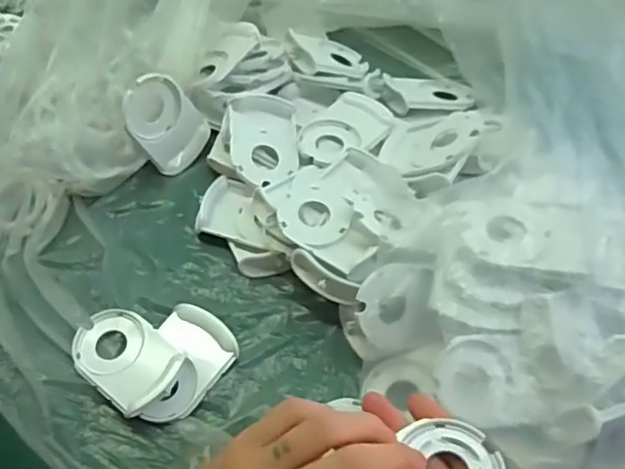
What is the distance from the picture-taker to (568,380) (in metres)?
0.36

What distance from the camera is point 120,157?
0.49 metres

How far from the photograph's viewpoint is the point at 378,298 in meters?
0.39

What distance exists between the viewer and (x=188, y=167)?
1.698ft

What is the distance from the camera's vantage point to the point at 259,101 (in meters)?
0.52

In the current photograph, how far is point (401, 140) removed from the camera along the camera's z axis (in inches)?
21.20

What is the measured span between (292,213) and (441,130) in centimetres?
14.7

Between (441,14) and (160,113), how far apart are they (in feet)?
0.86

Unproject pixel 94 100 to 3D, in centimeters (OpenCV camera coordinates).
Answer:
(-18.9, -11.3, 50.4)

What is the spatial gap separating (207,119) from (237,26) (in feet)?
0.31

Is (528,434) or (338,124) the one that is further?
(338,124)

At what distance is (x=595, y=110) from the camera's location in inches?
17.13

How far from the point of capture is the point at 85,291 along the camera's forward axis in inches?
17.12

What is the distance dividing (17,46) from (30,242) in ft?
0.55

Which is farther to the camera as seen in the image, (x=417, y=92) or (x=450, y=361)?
(x=417, y=92)

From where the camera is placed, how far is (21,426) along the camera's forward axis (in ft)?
1.22

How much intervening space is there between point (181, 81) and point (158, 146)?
0.188ft

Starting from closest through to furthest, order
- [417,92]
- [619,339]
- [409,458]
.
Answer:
[409,458]
[619,339]
[417,92]

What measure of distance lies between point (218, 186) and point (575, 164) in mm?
256

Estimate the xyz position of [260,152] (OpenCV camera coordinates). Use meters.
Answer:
(-0.046, -0.065, 0.499)

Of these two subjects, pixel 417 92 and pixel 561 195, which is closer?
pixel 561 195

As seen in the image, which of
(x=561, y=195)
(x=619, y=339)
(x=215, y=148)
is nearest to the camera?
(x=619, y=339)

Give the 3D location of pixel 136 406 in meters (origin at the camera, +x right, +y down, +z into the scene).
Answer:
(-0.118, 0.114, 0.370)
